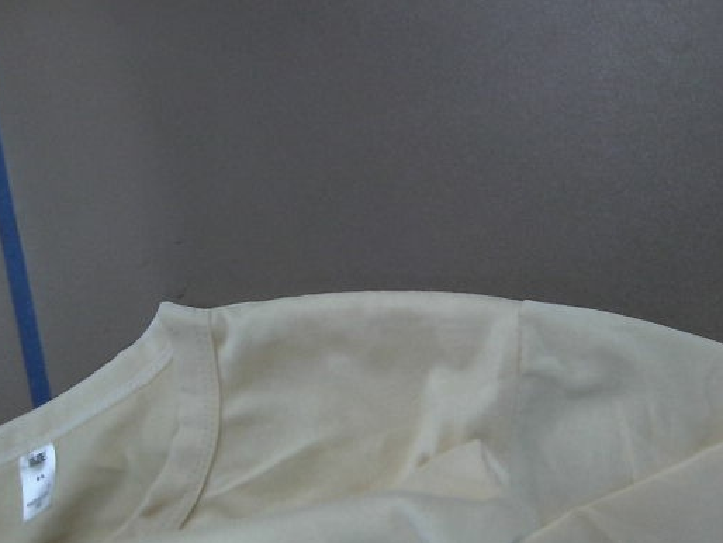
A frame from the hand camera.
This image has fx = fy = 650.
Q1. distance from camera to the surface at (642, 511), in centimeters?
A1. Approximately 19.0 cm.

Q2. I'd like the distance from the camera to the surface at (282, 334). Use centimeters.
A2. The camera is 23.7 cm from the surface at (282, 334).

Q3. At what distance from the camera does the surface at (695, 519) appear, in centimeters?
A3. Looks like 18.7 cm.

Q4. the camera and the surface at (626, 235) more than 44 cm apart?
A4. Nope.

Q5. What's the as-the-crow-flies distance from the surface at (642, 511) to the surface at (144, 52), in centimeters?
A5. About 24.9 cm.

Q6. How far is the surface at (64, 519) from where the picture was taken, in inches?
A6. The camera is 10.3 in from the surface at (64, 519).

